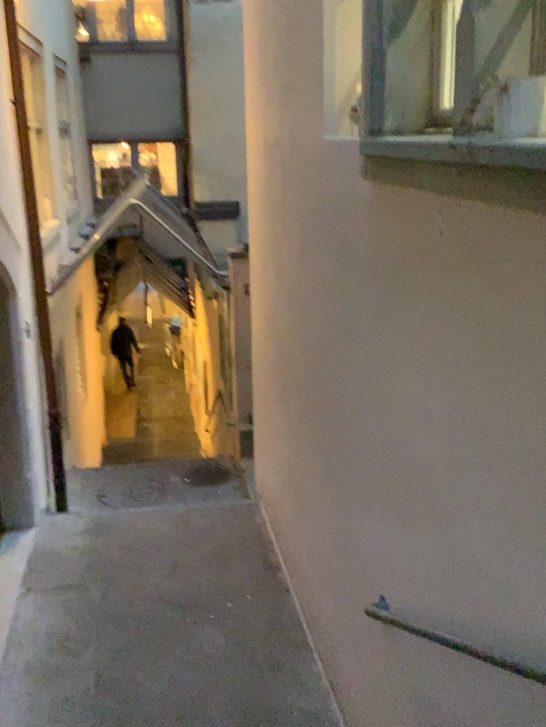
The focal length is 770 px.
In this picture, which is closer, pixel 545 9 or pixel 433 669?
pixel 545 9

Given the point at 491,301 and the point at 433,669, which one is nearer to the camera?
the point at 491,301

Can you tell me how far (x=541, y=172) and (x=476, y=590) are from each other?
1138mm

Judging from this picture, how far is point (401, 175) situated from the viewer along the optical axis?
8.13ft

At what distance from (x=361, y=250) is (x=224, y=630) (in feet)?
8.57

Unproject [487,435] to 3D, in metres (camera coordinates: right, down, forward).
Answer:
(0.54, 0.18, 1.95)

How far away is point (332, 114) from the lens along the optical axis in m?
3.33

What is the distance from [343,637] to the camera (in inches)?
144

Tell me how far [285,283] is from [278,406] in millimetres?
901

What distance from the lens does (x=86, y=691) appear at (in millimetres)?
4049

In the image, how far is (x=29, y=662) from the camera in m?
4.28

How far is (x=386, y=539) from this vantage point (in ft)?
9.62

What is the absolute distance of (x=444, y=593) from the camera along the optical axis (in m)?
2.37

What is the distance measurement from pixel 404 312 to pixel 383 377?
1.25 feet

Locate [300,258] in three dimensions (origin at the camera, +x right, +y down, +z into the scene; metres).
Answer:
(0.14, -0.56, 4.08)

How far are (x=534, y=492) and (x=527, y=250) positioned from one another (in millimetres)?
532

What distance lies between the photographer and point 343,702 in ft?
12.2

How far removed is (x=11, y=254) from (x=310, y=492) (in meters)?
2.42

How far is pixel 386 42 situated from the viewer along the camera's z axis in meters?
2.63

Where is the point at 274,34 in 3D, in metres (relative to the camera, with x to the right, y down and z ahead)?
(0.01, -1.99, 4.53)
